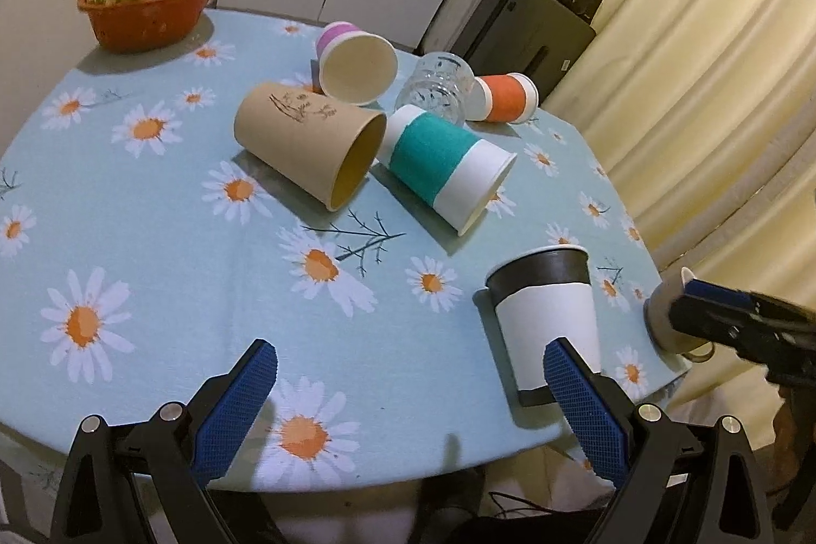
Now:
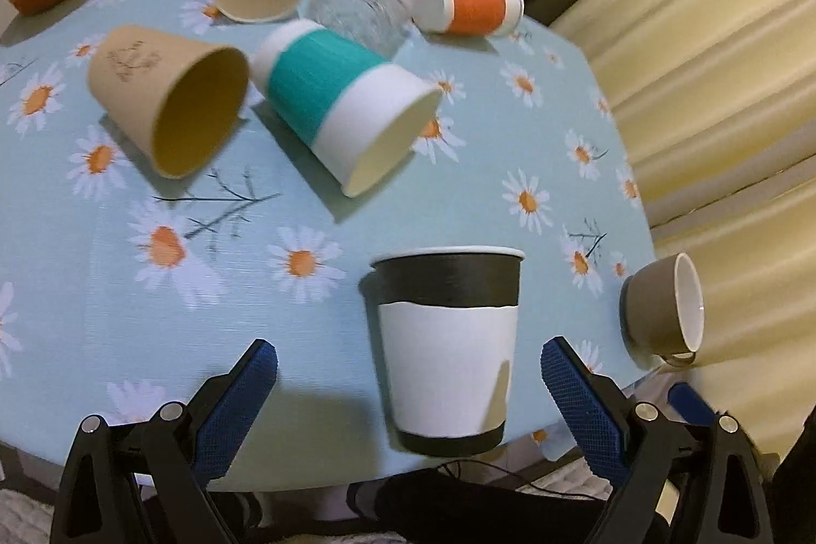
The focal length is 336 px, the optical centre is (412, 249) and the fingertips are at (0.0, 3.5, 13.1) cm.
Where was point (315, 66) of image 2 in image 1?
[437, 137]
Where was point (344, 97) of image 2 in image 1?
[463, 161]
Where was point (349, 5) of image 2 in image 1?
[434, 96]
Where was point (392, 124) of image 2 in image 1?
[497, 179]
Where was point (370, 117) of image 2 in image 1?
[481, 176]
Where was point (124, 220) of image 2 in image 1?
[275, 241]
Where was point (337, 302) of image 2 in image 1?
[460, 311]
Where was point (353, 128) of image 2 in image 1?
[469, 184]
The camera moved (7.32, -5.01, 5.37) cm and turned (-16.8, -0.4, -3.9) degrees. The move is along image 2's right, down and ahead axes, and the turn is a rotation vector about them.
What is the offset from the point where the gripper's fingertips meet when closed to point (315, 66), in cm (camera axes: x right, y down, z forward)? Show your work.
Same point in image 1: (437, 137)
Lens distortion: too large to triangulate
Depth ~ 14.0 cm
Right of the camera ~ -4.7 cm
Down from the camera ~ -8.8 cm
From the fingertips = (right, down, depth) - fingertips = (-4.7, -8.8, 14.0) - (0.0, 3.5, 13.1) = (-4.7, -12.3, 0.9) cm
Between the fingers? no
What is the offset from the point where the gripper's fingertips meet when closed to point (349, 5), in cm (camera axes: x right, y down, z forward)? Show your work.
Same point in image 1: (434, 96)
Lens distortion: too large to triangulate
Depth ~ 17.0 cm
Right of the camera ~ -4.0 cm
Down from the camera ~ -15.6 cm
From the fingertips = (right, down, depth) - fingertips = (-4.0, -15.6, 17.0) - (0.0, 3.5, 13.1) = (-4.0, -19.1, 3.9) cm
Between the fingers? no
